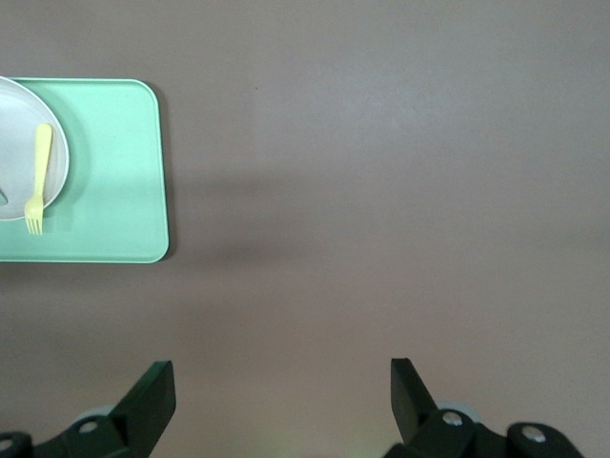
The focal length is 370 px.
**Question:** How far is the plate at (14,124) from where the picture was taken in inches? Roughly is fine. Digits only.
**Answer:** 21

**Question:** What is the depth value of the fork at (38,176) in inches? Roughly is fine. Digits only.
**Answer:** 21

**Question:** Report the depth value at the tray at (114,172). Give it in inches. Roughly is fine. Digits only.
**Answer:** 21

